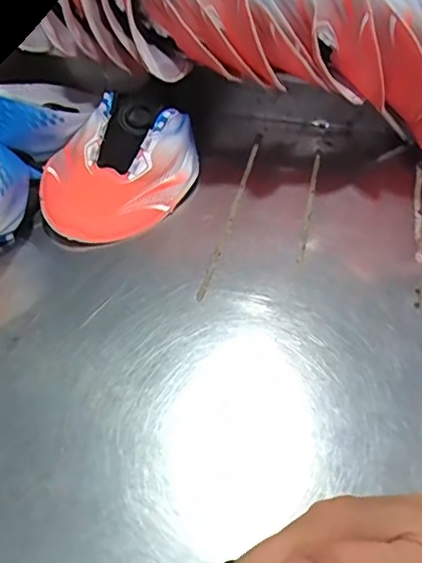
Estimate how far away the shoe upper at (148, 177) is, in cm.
59.1
